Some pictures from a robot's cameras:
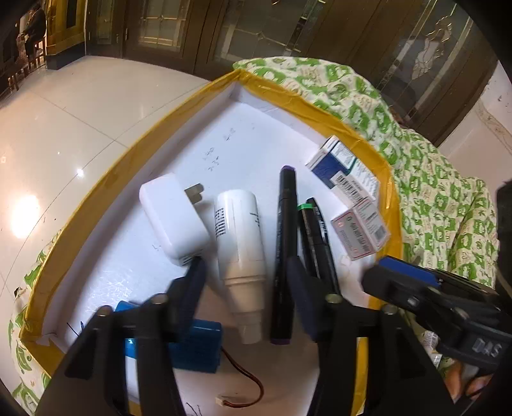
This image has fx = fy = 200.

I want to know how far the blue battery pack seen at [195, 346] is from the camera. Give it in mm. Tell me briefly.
Close to 87 millimetres.
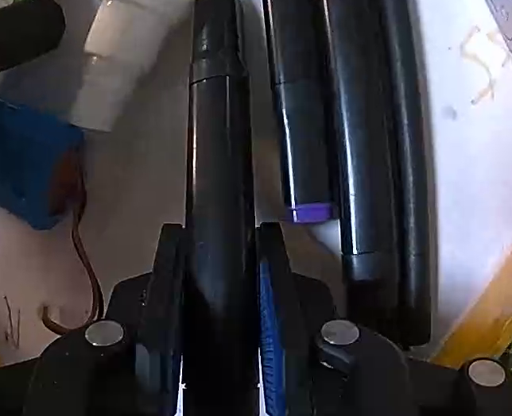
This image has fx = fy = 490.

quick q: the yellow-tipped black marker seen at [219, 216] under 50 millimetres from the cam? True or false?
false
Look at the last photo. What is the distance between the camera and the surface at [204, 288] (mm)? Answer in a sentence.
It's 101 millimetres away.
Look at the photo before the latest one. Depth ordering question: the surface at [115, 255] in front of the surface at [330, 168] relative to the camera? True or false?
true
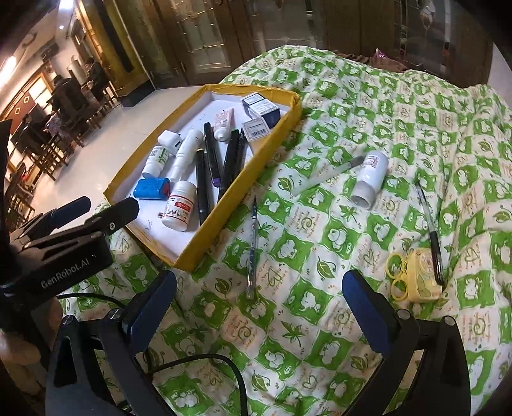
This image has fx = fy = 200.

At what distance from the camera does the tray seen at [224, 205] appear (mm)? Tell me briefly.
216 millimetres, roughly.
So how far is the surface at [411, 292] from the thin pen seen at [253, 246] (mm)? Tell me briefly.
Just about 189 millimetres.
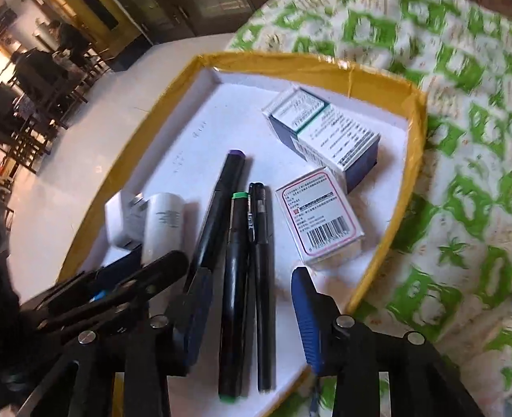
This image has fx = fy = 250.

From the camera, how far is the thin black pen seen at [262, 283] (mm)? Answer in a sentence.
The thin black pen seen at [262, 283] sits about 147 millimetres away.
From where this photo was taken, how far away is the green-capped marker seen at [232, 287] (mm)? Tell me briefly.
149 millimetres or so.
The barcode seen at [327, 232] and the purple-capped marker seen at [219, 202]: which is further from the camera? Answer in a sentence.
The purple-capped marker is the more distant one.
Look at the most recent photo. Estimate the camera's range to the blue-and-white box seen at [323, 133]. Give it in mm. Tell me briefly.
138 millimetres or so.
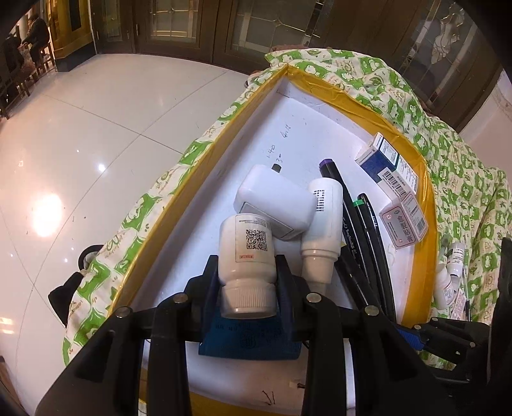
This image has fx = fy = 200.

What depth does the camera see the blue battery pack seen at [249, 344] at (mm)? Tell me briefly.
Maybe 98 millimetres.
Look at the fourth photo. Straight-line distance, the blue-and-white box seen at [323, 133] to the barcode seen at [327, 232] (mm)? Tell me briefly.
Around 60 millimetres, point to point.
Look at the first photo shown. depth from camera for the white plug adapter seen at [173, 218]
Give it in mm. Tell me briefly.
Looks like 96 millimetres.
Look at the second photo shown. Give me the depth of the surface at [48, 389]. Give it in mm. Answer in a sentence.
It's about 62 millimetres away.
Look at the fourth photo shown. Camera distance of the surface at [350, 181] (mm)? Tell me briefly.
Somewhere near 143 millimetres.
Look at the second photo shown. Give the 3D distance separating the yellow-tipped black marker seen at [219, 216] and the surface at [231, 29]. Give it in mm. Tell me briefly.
Around 54 millimetres, point to point.
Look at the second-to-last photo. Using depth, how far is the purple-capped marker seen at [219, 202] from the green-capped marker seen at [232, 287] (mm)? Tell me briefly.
Just about 61 millimetres.
